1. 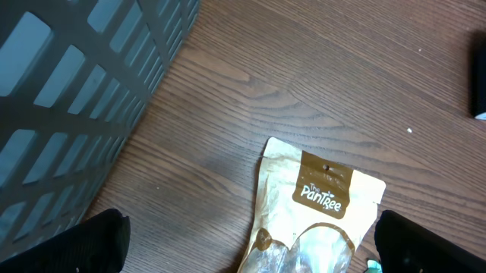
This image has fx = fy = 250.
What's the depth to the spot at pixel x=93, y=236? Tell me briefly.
That's 0.077 m.
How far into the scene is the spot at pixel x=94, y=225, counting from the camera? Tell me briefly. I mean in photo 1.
0.079 m from the camera.
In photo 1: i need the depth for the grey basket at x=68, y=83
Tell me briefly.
It's 0.112 m away.
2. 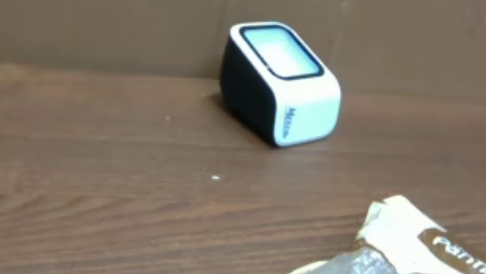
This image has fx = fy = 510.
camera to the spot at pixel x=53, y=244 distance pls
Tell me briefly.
Its depth is about 0.335 m.
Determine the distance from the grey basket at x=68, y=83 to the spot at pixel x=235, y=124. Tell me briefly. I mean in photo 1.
It's about 0.193 m.
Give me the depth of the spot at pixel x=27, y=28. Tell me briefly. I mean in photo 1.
The camera is 0.078 m from the spot at pixel x=27, y=28.
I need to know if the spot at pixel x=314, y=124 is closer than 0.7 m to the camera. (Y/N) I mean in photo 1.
Y.
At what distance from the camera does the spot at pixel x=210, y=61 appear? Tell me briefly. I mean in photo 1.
That's 0.294 m.
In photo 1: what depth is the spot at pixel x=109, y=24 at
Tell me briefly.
The spot at pixel x=109, y=24 sits about 0.116 m away.
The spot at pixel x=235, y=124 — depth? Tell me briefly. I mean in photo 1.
Roughly 0.293 m from the viewpoint.
